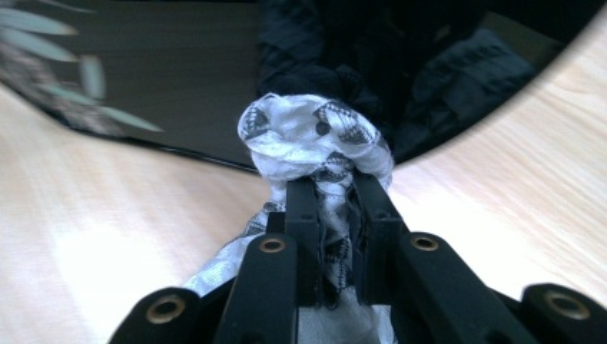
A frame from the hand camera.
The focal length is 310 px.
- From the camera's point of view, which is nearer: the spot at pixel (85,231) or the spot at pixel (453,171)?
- The spot at pixel (85,231).
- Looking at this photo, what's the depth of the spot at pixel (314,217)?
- 7.5 centimetres.
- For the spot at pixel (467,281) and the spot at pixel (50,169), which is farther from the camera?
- The spot at pixel (50,169).
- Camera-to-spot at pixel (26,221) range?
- 10.7 centimetres.
